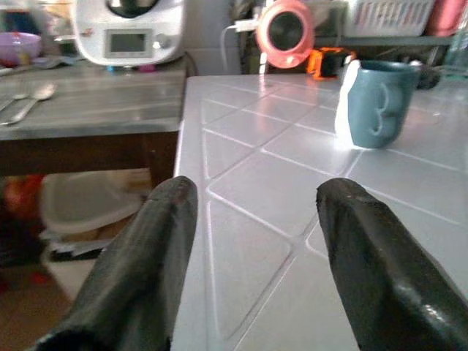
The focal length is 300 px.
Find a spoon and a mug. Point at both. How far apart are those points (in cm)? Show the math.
Spoon: pixel (44, 93), depth ~ 57.1 cm
Mug: pixel (377, 88), depth ~ 30.6 cm
Difference in the image plane ~ 52.0 cm
Depth difference = 57.1 - 30.6 = 26.5 cm
Total distance = sqrt(difference in the image plane**2 + depth difference**2) = sqrt(52.0**2 + 26.5**2) = 58.4 cm
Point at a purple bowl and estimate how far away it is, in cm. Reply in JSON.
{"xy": [13, 44], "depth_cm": 80.3}
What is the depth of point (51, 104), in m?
0.521
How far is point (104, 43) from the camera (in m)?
0.754
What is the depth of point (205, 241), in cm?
21.8
